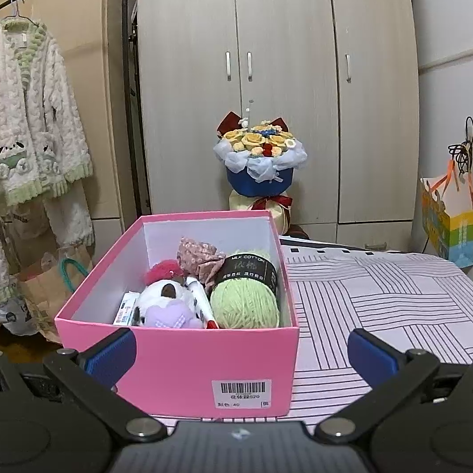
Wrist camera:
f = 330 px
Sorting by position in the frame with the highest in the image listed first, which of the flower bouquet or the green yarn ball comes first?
The flower bouquet
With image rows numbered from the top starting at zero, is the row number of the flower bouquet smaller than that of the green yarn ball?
Yes
